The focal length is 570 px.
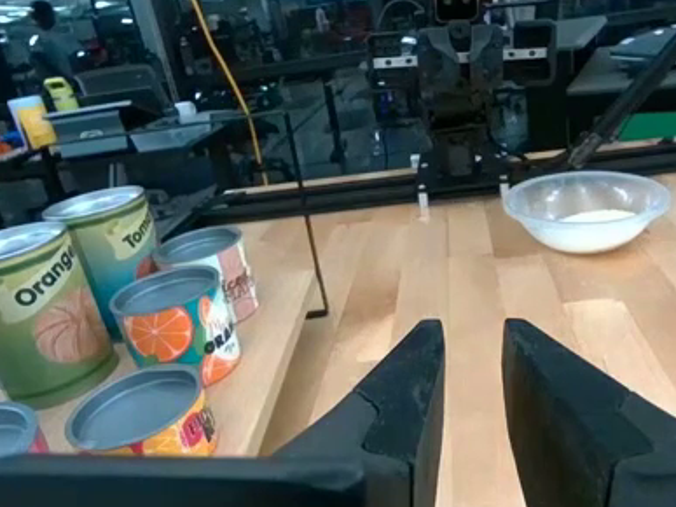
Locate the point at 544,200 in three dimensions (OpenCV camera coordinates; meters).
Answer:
(0.220, -0.057, 0.579)

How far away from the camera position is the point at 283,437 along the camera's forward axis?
367 mm

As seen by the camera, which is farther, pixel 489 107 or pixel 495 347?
pixel 489 107

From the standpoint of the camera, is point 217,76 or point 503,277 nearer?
point 503,277

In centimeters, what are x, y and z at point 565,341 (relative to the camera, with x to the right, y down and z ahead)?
(16.7, 6.5, 39.7)

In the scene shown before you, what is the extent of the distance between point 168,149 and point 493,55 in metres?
1.72

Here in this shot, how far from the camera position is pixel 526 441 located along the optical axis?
0.08 m

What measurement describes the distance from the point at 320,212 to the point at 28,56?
3.49 m

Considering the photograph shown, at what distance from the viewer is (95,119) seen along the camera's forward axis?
2110 mm

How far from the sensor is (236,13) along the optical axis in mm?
3448

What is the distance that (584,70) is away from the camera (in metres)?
1.07

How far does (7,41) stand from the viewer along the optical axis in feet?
11.66

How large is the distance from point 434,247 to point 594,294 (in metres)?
0.19

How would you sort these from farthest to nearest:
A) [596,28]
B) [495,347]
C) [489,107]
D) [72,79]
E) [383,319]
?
[72,79], [596,28], [489,107], [383,319], [495,347]

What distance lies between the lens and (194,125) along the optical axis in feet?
7.50

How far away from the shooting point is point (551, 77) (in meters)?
0.54

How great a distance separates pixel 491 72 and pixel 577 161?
0.24m

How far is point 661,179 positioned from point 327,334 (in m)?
0.48

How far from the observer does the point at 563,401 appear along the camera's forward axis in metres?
0.07

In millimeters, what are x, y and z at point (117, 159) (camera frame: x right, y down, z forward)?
(-759, -329, 2093)

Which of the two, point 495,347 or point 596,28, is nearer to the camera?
point 495,347

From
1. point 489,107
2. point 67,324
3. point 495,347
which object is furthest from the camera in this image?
point 489,107

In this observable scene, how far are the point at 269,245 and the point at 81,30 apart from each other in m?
3.41
